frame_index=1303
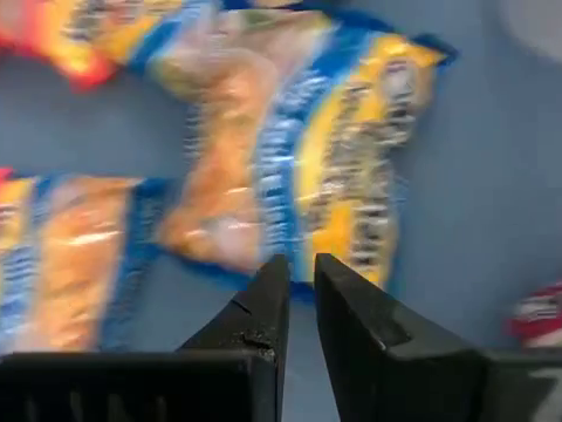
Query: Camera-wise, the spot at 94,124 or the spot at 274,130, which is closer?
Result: The spot at 274,130.
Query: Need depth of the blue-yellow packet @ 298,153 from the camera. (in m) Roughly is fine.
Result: 0.16 m.
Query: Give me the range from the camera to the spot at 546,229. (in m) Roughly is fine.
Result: 0.16 m.
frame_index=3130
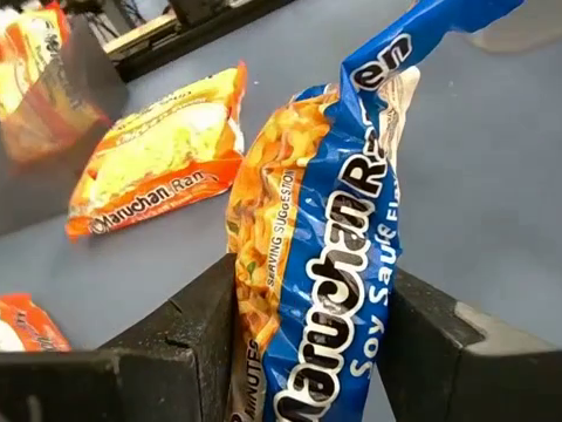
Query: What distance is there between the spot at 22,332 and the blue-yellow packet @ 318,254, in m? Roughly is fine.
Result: 0.18 m.
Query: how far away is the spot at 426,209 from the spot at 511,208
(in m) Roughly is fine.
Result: 0.03 m.
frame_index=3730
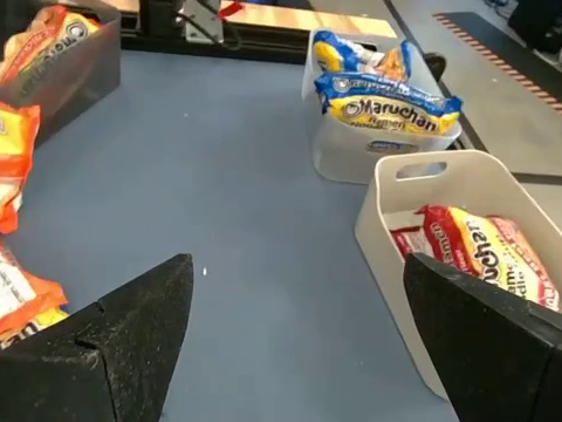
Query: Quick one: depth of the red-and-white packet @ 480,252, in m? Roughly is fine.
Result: 0.27 m.
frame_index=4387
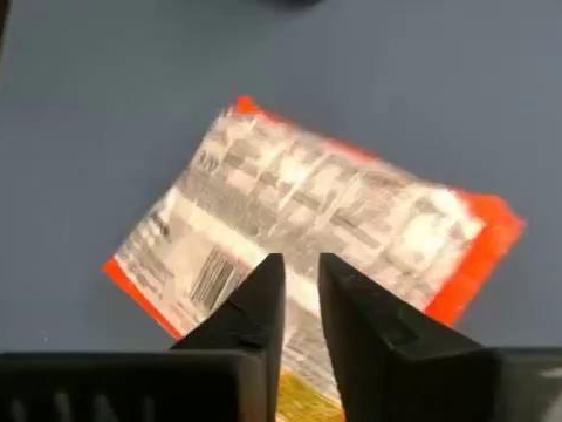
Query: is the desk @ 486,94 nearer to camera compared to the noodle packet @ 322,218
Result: No.
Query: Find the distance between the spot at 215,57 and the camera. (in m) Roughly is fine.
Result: 0.21 m.
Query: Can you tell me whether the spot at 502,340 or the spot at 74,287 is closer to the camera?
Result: The spot at 502,340.
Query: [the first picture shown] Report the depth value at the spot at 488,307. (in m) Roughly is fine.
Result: 0.16 m.
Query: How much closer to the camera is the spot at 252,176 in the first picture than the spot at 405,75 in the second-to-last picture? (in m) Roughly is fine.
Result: 0.22 m.
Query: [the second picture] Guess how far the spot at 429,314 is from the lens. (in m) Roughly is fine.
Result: 0.07 m.
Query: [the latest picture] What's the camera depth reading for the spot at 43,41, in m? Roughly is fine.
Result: 0.25 m.
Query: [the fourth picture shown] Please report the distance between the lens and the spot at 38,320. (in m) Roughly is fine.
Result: 0.19 m.
